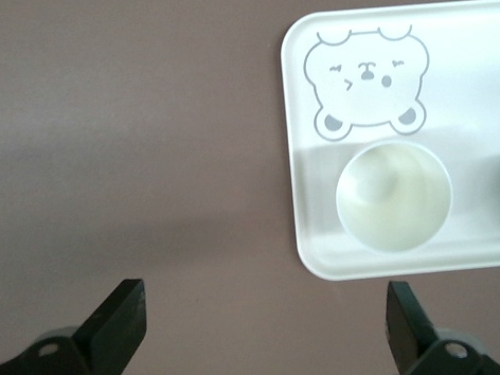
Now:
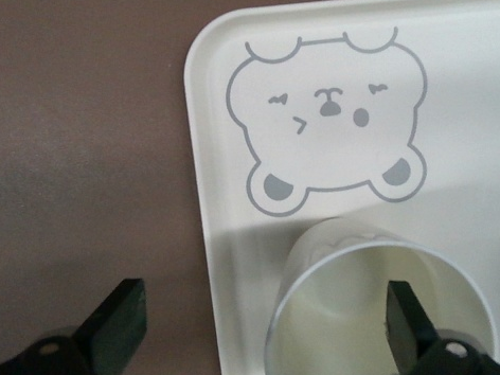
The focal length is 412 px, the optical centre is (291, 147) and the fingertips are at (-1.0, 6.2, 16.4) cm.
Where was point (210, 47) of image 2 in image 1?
[295, 35]
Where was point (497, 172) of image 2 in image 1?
[471, 118]
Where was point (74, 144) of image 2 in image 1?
[204, 99]
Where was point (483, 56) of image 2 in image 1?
[466, 45]
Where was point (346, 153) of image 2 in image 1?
[376, 103]
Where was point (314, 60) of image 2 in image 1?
[358, 44]
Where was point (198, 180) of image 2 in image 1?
[287, 117]
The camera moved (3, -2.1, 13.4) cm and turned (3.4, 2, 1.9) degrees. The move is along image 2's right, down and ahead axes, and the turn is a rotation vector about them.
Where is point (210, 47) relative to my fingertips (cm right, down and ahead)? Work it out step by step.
In image 1: (295, 35)
Lens distortion: small
With the camera's turn undone = (295, 35) rotated by (-3.4, -2, -1.9) degrees = (277, 61)
Disparity in x = 277 - 210 = 67 px
Pixels from centre = 277 - 291 = -14 px
Depth = (focal length · move right - pixels from centre · move ahead) / disparity = (412 · 3 - (-14) · 13.4) / 67 = (1236 - (-187.6)) / 67 = 1423.6 / 67 = 21.2 cm
Right of the camera = (x - centre x) · depth / focal length = (210 - 291) · 21.2 / 412 = -4.2 cm
Down from the camera = (y - centre y) · depth / focal length = (47 - 147) · 21.2 / 412 = -5.1 cm
From the fingertips = (right, down, depth) - fingertips = (-4.2, -5.1, 21.2) - (-1.0, 6.2, 16.4) = (-3.2, -11.3, 4.8) cm
Between the fingers? no
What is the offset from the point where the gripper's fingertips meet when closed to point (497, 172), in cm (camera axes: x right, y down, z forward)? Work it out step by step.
In image 1: (471, 118)
Lens distortion: small
With the camera's turn undone = (471, 118) rotated by (-3.4, -2, -1.9) degrees = (453, 137)
Disparity in x = 453 - 497 = -44 px
Pixels from centre = 453 - 291 = 162 px
Depth = (focal length · move right - pixels from centre · move ahead) / disparity = (412 · 3 - 162 · 13.4) / (-44) = (1236 - 2170.8) / (-44) = -934.8 / (-44) = 21.2 cm
Right of the camera = (x - centre x) · depth / focal length = (497 - 291) · 21.2 / 412 = 10.6 cm
Down from the camera = (y - centre y) · depth / focal length = (172 - 147) · 21.2 / 412 = 1.3 cm
From the fingertips = (right, down, depth) - fingertips = (10.6, 1.3, 21.2) - (-1.0, 6.2, 16.4) = (11.6, -4.9, 4.8) cm
Between the fingers? no
